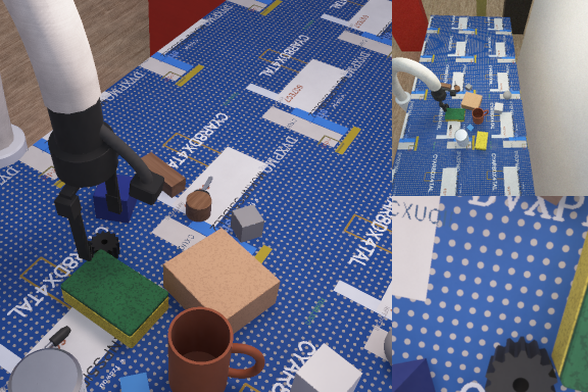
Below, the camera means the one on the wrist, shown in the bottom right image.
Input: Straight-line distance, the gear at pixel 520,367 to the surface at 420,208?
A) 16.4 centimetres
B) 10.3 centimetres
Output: B
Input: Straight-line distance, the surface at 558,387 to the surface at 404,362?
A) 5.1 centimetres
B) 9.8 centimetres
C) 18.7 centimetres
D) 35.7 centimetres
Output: B
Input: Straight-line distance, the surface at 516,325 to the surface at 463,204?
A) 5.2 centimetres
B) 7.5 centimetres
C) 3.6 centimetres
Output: B
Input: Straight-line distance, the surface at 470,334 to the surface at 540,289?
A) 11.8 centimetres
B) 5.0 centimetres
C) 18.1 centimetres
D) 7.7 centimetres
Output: B
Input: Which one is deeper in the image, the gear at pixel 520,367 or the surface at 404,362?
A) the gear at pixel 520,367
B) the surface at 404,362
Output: B
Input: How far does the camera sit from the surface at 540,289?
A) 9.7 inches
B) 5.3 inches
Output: B
